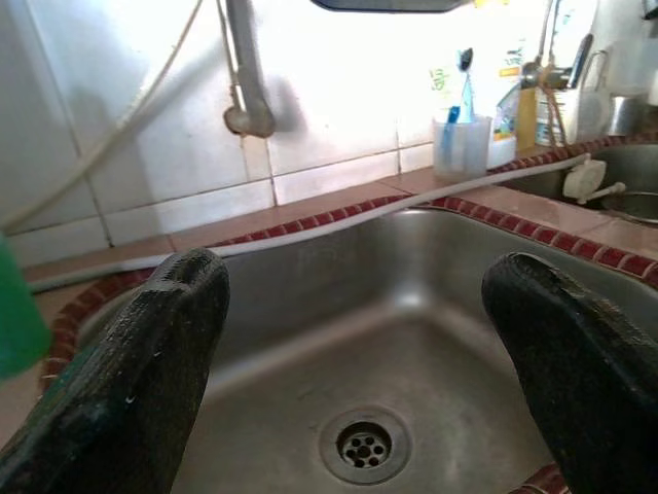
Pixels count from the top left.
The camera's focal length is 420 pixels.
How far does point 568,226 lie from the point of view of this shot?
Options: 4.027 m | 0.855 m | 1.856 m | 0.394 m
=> 0.394 m
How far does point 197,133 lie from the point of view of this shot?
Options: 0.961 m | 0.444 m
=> 0.444 m
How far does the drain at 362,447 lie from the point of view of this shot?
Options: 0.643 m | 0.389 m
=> 0.389 m
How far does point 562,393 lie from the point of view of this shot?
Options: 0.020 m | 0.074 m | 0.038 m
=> 0.074 m
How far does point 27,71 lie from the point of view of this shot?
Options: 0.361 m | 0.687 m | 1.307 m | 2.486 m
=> 0.361 m
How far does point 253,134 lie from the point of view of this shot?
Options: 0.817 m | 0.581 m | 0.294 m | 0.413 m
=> 0.413 m
